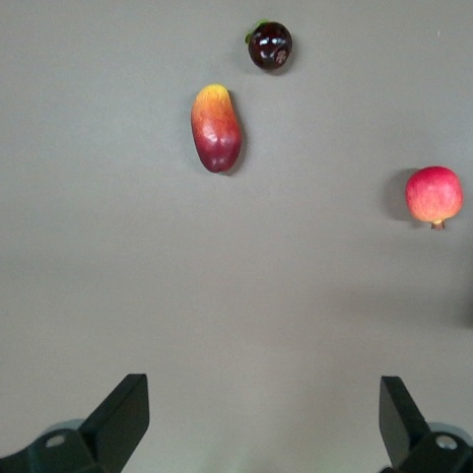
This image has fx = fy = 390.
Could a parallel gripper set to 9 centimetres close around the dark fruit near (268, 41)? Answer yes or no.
yes
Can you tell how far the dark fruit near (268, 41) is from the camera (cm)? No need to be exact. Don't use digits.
fifty-two centimetres
